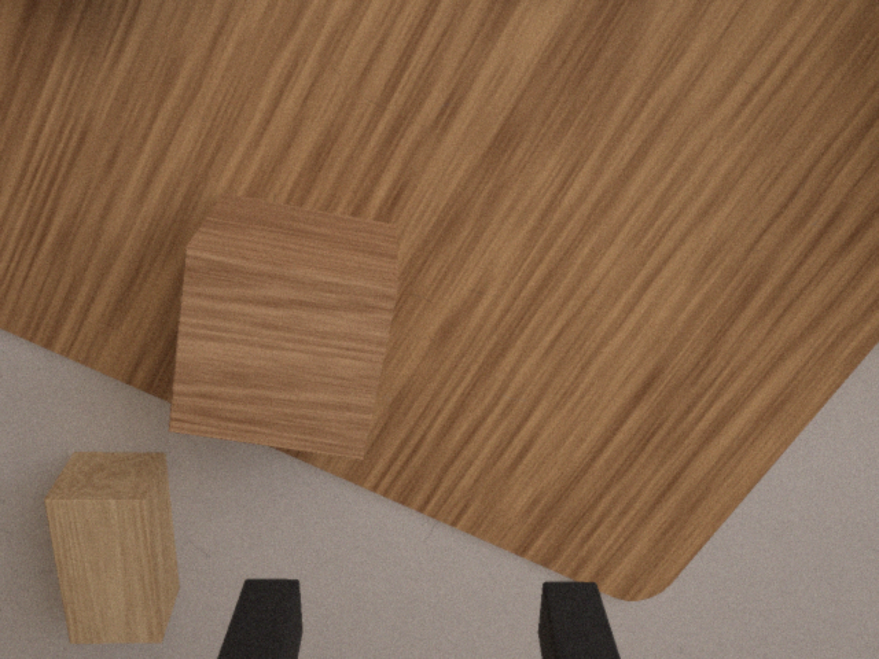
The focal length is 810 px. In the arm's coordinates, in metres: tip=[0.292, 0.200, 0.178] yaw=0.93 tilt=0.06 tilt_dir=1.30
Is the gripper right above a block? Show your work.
Block: at (283, 327)
Spot straight below the gripper: (400, 256)
Error right in the image: about -0.034 m
Error up in the image: about 0.000 m
Image right, in the arm's axes = (cos(yaw), sin(yaw)) = (cos(0.93), sin(0.93)) = (0.598, 0.802)
Image up, in the arm's axes = (-sin(yaw), cos(yaw)) = (-0.802, 0.598)
Move = error right * image right + error up * image up = -0.034 * (0.598, 0.802) + 0.000 * (-0.802, 0.598) = (-0.020, -0.027) m
Goal = tip + move = (0.292, 0.200) + (-0.020, -0.027) = (0.272, 0.173) m
Distance to move = sqrt((-0.020)^2 + (-0.027)^2) = 0.034 m
Lined up (within 0.02 m)? 0.034 >= 0.02, so no
